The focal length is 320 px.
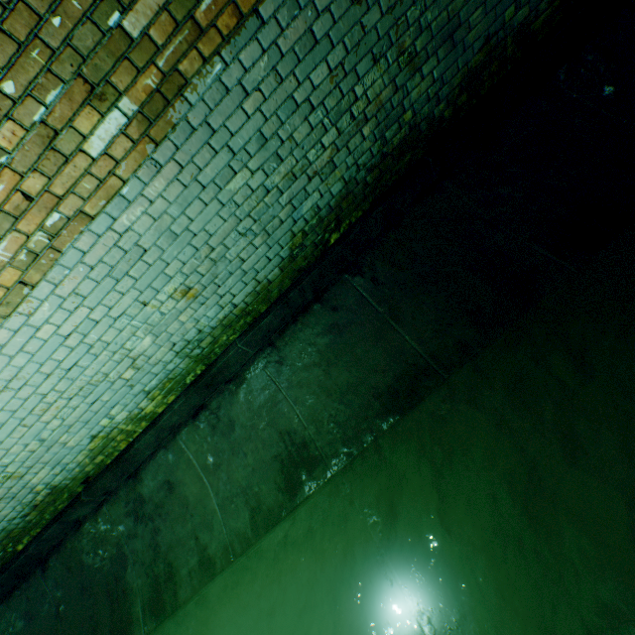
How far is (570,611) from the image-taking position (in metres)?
1.79

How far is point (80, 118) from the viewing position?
1.72 metres

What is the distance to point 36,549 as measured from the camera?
144 inches

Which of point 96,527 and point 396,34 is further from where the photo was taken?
point 96,527

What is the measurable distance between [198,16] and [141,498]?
4.25 meters

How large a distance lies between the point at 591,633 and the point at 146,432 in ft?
12.3

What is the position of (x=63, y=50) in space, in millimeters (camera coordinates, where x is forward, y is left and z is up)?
(1532, 1223, 1290)

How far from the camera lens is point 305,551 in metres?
2.70

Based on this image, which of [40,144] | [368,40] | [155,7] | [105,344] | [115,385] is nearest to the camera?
[155,7]

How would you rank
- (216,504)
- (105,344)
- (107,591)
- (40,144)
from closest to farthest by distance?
(40,144) < (105,344) < (216,504) < (107,591)

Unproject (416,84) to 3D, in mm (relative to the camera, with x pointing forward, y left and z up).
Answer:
(2500, -777, 1832)

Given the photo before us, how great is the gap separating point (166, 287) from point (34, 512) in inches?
123

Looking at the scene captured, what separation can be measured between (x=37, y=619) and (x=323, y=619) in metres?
3.78

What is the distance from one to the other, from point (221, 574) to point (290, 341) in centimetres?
227

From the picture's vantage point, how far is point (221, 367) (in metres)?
3.26

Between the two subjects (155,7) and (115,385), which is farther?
(115,385)

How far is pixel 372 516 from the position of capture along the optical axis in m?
2.54

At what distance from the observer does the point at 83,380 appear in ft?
8.97

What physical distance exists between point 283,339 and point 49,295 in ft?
6.15

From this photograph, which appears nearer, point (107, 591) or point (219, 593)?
point (219, 593)

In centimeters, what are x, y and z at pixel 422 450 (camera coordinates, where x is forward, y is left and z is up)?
(255, -84, -107)

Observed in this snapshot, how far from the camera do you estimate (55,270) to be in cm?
212

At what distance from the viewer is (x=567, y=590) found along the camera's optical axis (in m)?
1.83
